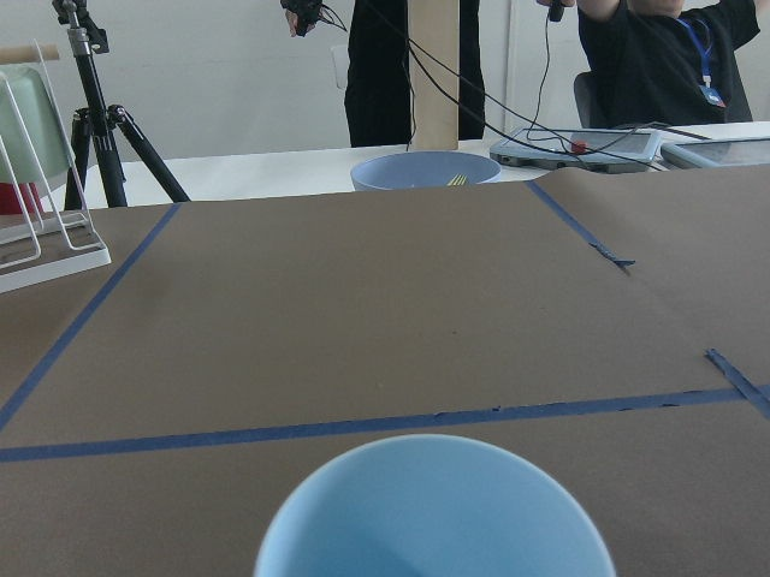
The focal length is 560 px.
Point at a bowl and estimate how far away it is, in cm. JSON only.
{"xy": [418, 168], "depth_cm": 80.9}
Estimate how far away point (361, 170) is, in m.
0.757
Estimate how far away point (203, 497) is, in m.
0.249
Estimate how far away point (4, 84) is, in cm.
43.1
